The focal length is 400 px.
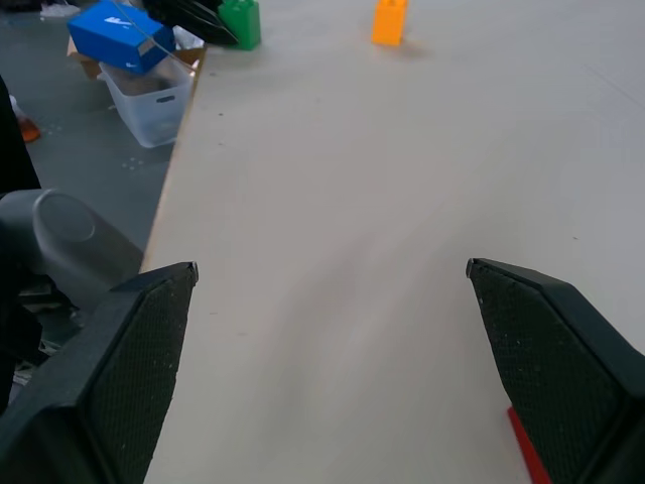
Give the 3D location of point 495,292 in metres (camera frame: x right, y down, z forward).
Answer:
(0.041, 0.012, 0.091)

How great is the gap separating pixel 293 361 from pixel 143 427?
11.1 cm

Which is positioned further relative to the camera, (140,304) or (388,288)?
(388,288)

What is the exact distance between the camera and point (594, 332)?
0.065 meters

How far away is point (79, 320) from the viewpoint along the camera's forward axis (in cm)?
45.2

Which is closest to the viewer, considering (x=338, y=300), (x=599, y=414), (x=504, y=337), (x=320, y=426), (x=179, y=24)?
(x=599, y=414)

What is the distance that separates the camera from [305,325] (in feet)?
0.621

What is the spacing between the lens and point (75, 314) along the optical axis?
17.56 inches

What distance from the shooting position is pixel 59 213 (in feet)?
1.322

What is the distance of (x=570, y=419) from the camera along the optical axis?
65 millimetres

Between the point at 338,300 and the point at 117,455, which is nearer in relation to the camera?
the point at 117,455

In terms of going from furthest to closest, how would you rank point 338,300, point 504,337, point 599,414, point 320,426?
1. point 338,300
2. point 320,426
3. point 504,337
4. point 599,414

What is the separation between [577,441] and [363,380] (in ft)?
0.366

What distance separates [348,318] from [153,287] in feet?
0.413

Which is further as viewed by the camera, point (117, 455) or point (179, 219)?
point (179, 219)

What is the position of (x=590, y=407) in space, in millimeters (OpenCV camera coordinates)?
(43, 26, 61)

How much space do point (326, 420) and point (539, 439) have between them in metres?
0.098

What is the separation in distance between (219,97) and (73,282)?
250 mm

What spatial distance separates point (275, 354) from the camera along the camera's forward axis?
7.00 inches

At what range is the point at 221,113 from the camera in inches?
12.68

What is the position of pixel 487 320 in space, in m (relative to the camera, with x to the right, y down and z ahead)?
(0.041, 0.019, 0.094)

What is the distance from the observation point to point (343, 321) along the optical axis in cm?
19.1
